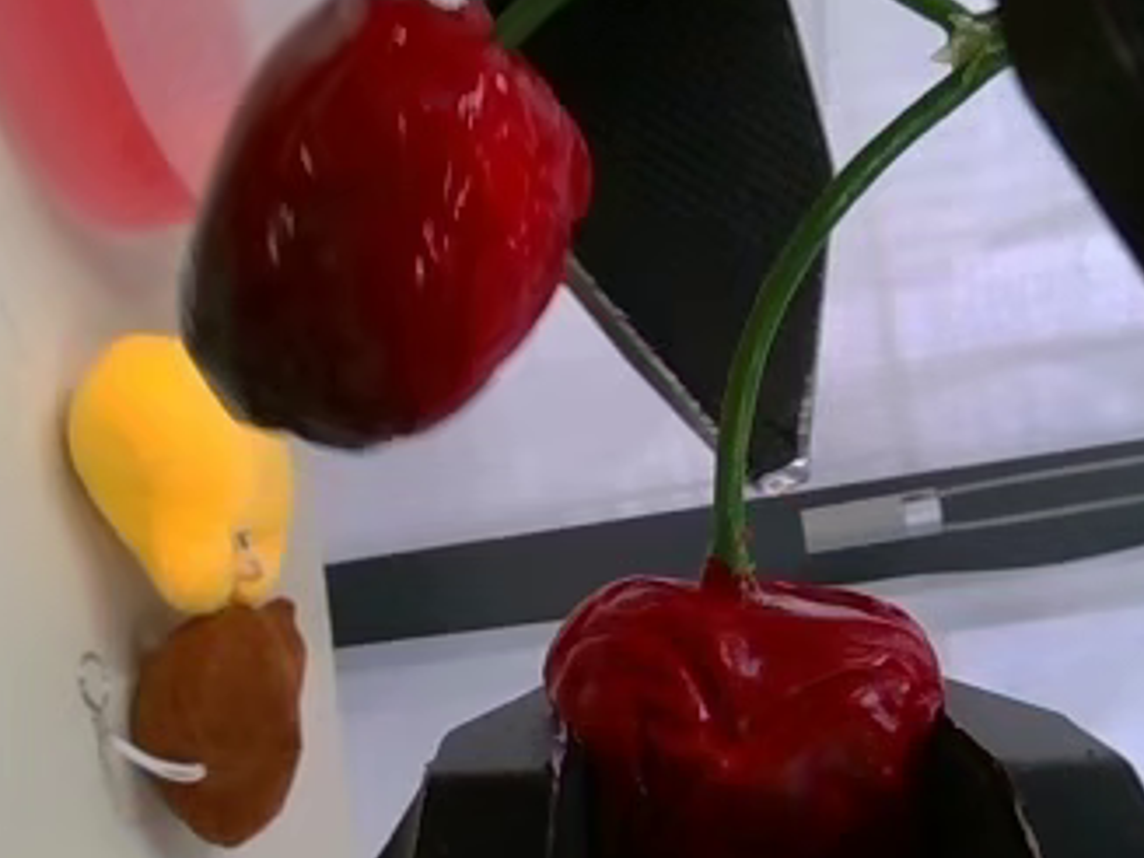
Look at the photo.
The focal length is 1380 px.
A grasp on the red cherry at (400, 187) requires a jaw opening of about 0.9 inches.
